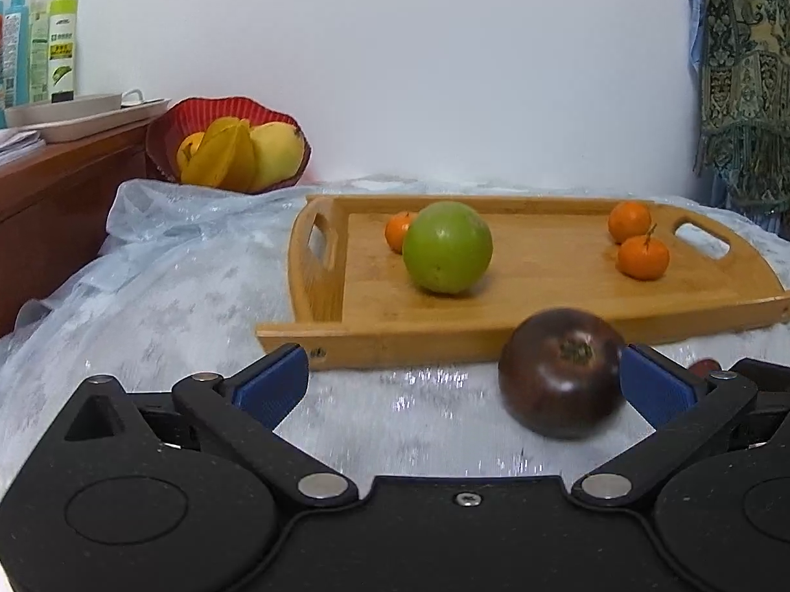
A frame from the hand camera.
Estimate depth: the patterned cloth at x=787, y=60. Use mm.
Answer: 737 mm from the camera.
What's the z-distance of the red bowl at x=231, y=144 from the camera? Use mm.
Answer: Roughly 472 mm.
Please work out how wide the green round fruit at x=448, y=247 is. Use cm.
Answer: It measures about 5.8 cm.
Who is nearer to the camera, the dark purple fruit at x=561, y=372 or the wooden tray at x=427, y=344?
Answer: It's the dark purple fruit.
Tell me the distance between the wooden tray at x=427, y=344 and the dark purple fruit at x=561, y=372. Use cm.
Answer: I get 7.4 cm.
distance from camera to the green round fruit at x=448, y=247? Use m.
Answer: It's roughly 0.295 m from the lens.
